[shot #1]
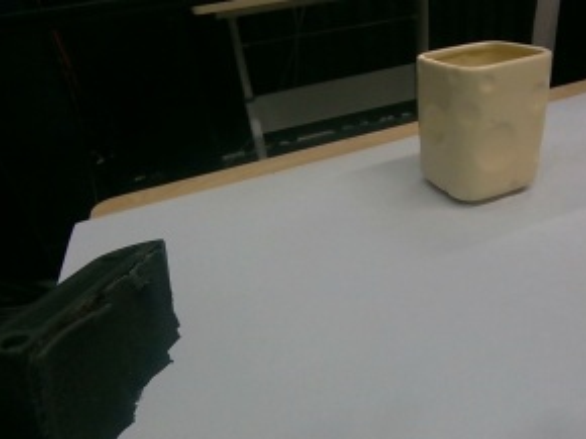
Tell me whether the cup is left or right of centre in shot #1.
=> right
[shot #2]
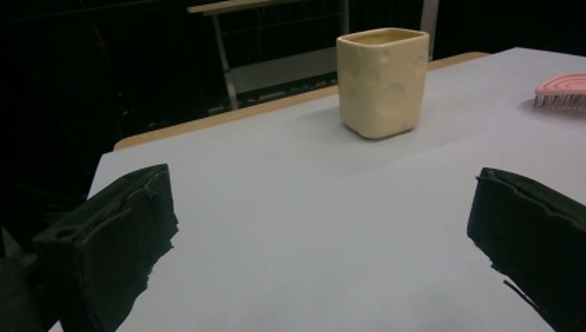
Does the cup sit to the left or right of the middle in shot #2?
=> right
